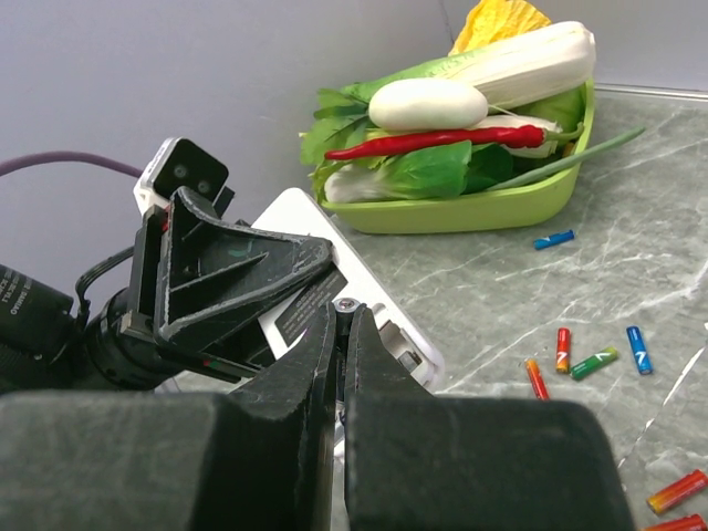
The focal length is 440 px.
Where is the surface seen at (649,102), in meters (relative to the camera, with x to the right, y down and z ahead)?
(0.384, -0.214, 0.574)

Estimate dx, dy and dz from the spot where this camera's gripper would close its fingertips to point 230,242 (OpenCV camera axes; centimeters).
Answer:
(-6.0, -2.9, 6.8)

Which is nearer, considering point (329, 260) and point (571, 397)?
point (329, 260)

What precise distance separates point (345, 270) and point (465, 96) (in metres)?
0.352

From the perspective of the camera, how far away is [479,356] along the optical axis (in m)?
0.441

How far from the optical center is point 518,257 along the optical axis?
50.0 centimetres

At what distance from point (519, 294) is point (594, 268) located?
0.080m

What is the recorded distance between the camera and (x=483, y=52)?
490mm

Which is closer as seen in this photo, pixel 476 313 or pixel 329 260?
pixel 329 260

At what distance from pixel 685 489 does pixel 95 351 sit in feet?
1.290

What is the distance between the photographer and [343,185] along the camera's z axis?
22.48 inches

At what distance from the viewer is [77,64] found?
47.6 centimetres

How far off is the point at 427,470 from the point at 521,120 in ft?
1.699

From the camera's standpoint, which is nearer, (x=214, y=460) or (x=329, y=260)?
(x=214, y=460)

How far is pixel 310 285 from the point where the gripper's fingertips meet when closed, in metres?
0.039

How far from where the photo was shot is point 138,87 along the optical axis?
1.703 feet

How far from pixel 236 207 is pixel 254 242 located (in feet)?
1.528

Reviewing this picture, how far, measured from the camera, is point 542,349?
1.371 feet

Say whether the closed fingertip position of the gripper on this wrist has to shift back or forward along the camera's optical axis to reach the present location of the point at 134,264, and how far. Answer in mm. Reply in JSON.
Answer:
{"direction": "forward", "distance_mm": 75}

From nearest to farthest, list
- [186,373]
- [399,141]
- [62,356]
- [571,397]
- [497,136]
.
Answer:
[62,356] → [571,397] → [497,136] → [399,141] → [186,373]

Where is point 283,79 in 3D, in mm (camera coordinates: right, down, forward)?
(-112, -264, 621)

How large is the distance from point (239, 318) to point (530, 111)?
1.491 feet

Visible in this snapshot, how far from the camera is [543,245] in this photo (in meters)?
0.489

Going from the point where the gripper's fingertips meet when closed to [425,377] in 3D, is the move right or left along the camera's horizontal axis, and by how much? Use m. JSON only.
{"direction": "right", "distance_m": 0.026}

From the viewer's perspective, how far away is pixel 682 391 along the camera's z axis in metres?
0.346

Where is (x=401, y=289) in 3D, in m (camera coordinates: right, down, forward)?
(0.049, 0.033, 0.545)

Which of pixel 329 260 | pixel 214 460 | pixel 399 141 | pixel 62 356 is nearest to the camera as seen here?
pixel 214 460
